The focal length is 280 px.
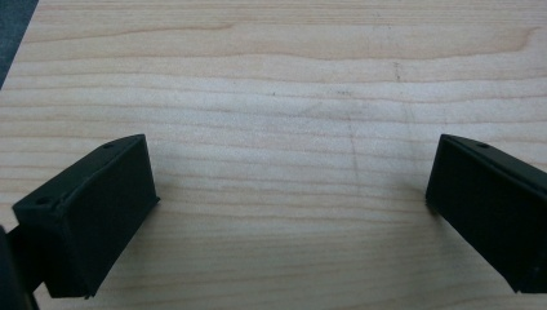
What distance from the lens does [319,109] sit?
107 millimetres

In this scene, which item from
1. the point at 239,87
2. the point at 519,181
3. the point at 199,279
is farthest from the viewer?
the point at 239,87

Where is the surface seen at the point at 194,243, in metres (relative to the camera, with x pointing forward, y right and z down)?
(0.087, -0.024, 0.028)

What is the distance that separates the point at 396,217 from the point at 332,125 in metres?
0.04

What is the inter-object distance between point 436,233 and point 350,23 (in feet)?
0.30

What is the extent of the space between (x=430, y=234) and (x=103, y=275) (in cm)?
9.4

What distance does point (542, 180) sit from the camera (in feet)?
0.19

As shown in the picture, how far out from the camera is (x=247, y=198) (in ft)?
0.30

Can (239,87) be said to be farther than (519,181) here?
Yes

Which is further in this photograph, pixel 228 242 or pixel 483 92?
pixel 483 92

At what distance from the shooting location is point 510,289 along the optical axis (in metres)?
0.08

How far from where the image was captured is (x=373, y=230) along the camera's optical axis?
0.09 m

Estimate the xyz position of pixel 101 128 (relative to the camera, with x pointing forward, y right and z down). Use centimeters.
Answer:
(10.0, -6.2, -0.9)

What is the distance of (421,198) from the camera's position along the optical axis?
9.5 cm

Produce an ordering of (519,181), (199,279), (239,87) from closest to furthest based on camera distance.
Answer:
1. (519,181)
2. (199,279)
3. (239,87)

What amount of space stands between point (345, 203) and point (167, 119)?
70mm

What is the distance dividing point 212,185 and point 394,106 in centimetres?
7.5

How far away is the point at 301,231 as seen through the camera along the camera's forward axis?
0.09 metres

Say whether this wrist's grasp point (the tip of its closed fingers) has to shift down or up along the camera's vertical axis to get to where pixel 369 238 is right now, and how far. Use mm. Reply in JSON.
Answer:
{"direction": "down", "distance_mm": 20}

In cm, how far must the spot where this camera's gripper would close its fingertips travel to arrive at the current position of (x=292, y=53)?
4.9

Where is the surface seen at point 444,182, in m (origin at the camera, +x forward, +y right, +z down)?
(0.079, 0.049, 0.008)

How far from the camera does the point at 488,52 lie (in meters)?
0.12

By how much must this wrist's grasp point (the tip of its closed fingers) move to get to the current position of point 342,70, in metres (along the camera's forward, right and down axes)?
(0.001, 0.018, -0.041)

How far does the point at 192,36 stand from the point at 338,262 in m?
0.10

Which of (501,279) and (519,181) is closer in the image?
(519,181)

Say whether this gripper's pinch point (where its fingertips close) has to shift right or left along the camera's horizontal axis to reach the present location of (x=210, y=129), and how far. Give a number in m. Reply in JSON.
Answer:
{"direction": "left", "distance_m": 0.033}

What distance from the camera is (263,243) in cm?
8.8
